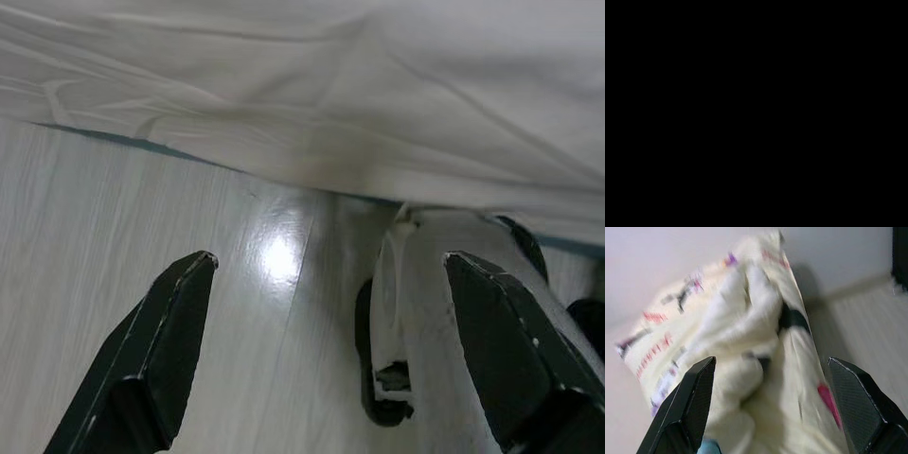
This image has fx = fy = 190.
[request] Say whether the blanket located at (747, 345) sits closer to the lens than point (616, 327) does.
[reply] yes
[request] What's the z-distance of point (833, 440) from the camera? Round it.
[reply] around 20 centimeters
[request] Does point (880, 427) appear closer to the camera than point (820, 408) in this picture?
[reply] yes
[request] I need to know which is nearer the camera, point (748, 428) or point (865, 348).
[reply] point (748, 428)
[request] Find the depth of point (840, 441). Round it.
[reply] around 21 centimeters
[request] How much is the distance from the blanket located at (747, 345) to point (820, 408)? Round it.
[reply] around 12 centimeters
[request] how far point (616, 327) from point (840, 441)
Round it.
[reply] around 92 centimeters
[request] Now find how far point (880, 427) is from point (833, 440). Round it.
[reply] around 16 centimeters
